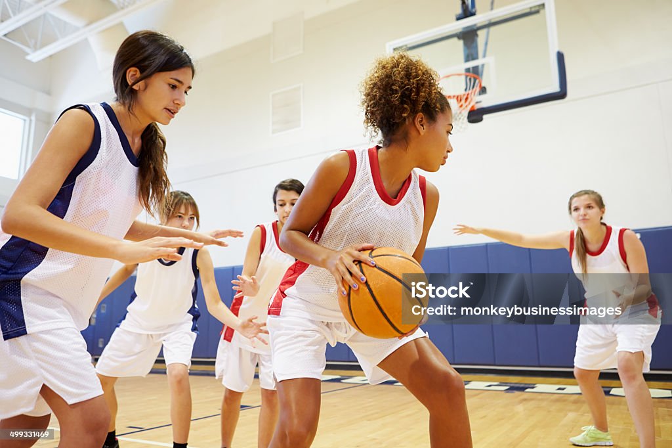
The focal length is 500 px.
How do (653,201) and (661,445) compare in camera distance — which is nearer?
(661,445)

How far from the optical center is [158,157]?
5.47 ft

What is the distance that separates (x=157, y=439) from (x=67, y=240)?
2.44m

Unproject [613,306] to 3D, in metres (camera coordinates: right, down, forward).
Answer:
(1.70, 0.50, 3.02)

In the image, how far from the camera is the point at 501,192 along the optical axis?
21.1ft

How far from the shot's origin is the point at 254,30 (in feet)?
29.0

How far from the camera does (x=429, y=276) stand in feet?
20.6

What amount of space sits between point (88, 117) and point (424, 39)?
16.7 feet

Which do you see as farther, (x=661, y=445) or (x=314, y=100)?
(x=314, y=100)

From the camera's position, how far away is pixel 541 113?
20.7 feet

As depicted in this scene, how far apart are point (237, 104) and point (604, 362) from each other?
7504 millimetres

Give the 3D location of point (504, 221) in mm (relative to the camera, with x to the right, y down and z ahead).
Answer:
(2165, -29, 6344)

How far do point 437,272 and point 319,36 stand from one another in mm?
4450

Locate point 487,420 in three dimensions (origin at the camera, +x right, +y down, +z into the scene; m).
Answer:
(1.12, 1.45, 3.66)

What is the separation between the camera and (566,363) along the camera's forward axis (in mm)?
5527

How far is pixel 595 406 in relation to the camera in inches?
118

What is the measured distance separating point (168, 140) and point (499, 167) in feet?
20.8

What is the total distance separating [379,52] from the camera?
7.50m

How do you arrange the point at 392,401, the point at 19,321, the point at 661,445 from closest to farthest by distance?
the point at 19,321
the point at 661,445
the point at 392,401

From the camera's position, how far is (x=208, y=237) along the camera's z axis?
198 centimetres

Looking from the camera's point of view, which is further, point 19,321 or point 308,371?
point 308,371

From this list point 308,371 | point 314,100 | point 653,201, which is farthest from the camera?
point 314,100

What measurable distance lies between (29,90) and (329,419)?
34.0ft
